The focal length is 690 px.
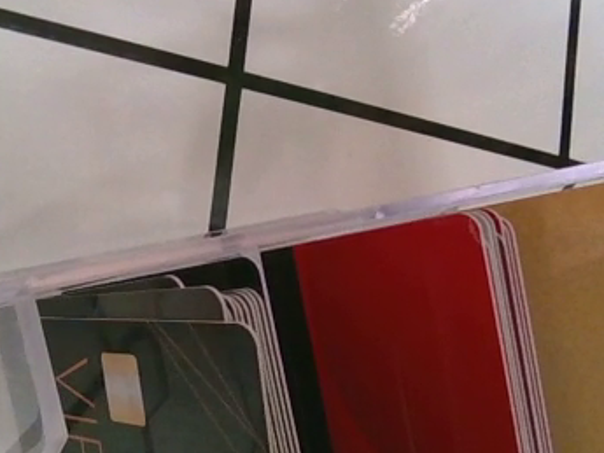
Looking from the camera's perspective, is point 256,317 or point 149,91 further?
point 149,91

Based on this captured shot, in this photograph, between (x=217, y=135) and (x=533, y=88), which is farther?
(x=533, y=88)

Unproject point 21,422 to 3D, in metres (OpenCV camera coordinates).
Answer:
(-0.056, 0.039, 0.132)

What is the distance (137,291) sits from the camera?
0.334ft

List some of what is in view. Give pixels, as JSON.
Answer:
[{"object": "credit cards", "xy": [398, 376]}]

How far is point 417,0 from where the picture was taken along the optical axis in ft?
0.61

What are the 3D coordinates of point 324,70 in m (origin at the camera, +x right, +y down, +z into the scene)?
(0.005, -0.037, 0.172)

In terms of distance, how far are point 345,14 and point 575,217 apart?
0.09 metres

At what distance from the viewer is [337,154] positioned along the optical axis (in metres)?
0.17

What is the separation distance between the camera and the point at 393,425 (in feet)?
0.34

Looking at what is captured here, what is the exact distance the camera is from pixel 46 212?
0.457 feet

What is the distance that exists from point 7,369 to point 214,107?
0.07 meters

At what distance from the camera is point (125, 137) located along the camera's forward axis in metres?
0.15

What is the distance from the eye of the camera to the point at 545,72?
203 millimetres

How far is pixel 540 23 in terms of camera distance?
204mm

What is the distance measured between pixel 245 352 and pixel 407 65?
11.4 centimetres

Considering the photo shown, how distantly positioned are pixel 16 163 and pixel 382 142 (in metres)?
0.09

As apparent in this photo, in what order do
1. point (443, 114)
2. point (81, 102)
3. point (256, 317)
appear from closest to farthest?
point (256, 317), point (81, 102), point (443, 114)
